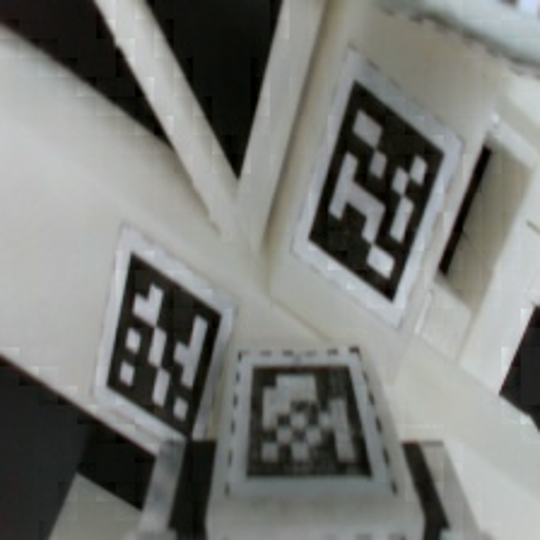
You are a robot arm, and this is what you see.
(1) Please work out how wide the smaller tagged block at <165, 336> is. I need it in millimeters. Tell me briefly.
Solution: Probably around 24 millimeters.
